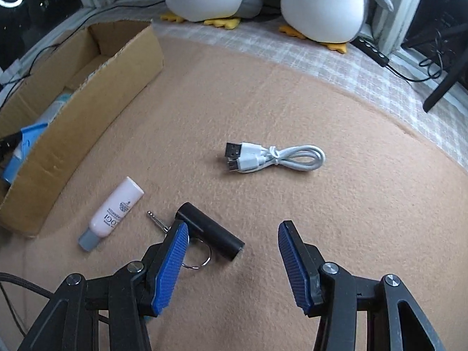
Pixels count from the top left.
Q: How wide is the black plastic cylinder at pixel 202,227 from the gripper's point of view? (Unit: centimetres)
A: It's about 1.6 cm across.
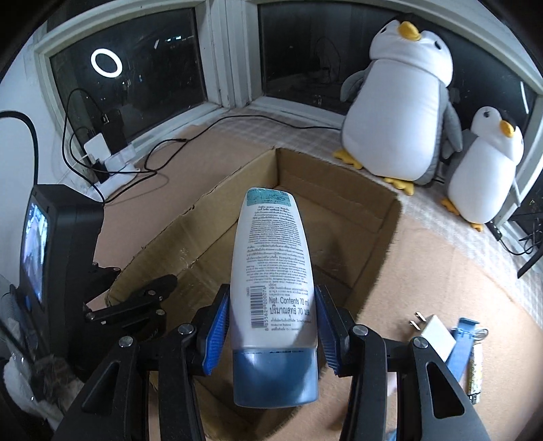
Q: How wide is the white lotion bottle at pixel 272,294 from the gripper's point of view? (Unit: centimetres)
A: It's about 4.3 cm across.
